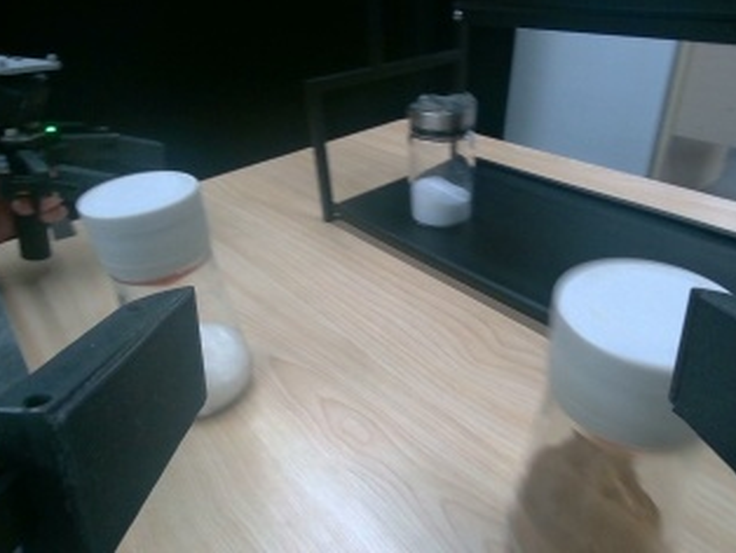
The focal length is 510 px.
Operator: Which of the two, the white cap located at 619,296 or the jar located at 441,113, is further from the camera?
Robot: the jar
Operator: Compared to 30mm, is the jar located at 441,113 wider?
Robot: yes
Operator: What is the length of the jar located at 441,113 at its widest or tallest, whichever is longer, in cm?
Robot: approx. 12.0cm
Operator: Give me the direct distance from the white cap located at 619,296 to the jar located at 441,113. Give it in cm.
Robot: approx. 33.3cm
